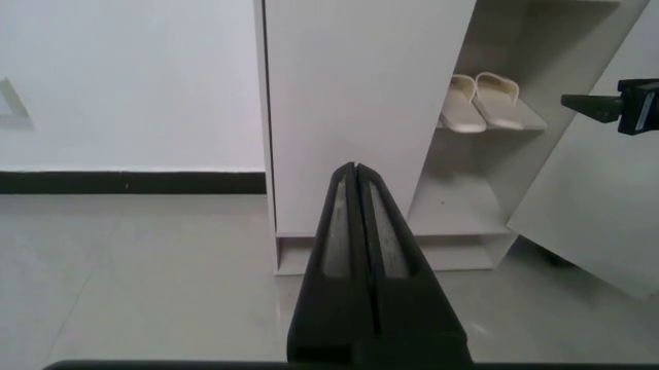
| camera depth of point (63, 130) | 75.6 centimeters. |
| depth at point (26, 119) | 73.4 centimeters. |
| point (478, 121) depth from viewpoint | 56.2 centimeters. |
| point (150, 251) depth (from camera) | 76.6 centimeters. |
| point (319, 155) distance from viewpoint | 53.0 centimeters. |
| depth of point (205, 31) | 65.4 centimeters. |
| range to point (337, 145) | 52.0 centimeters. |
| real distance point (478, 121) to point (337, 145) | 24.6 centimeters. |
